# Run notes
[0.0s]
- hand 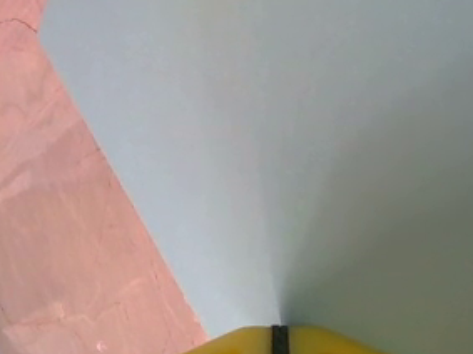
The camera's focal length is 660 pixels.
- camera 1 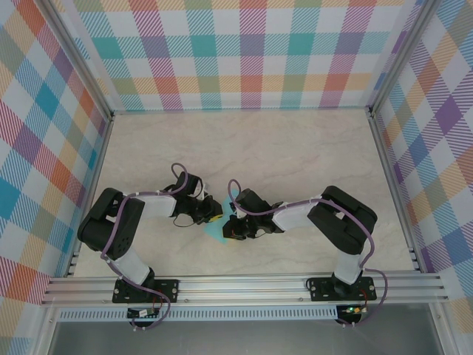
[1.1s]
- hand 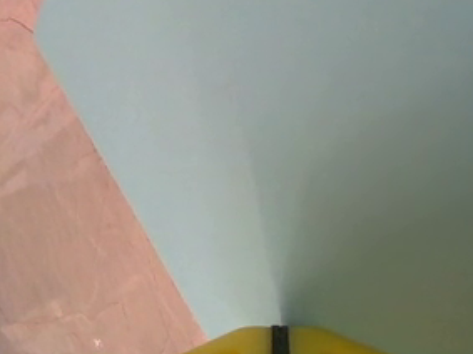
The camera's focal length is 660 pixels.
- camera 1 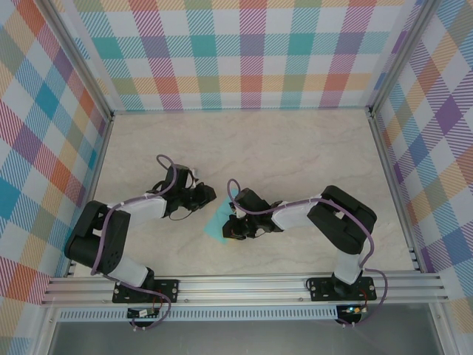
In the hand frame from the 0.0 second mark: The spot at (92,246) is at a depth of 14.5 centimeters.
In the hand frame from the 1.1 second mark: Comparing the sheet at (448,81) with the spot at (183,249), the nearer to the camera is the sheet at (448,81).
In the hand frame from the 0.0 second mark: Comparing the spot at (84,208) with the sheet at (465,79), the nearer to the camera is the sheet at (465,79).
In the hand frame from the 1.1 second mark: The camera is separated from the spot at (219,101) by 8.8 centimeters.
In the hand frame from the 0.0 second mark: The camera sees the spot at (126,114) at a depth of 11.1 centimeters.
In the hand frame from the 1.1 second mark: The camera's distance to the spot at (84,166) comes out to 13.1 centimeters.
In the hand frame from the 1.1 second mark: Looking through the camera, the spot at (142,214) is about 11.9 centimeters away.
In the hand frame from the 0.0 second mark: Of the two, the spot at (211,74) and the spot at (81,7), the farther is the spot at (81,7).
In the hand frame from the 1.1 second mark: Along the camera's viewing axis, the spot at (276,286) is 9.5 centimeters out.
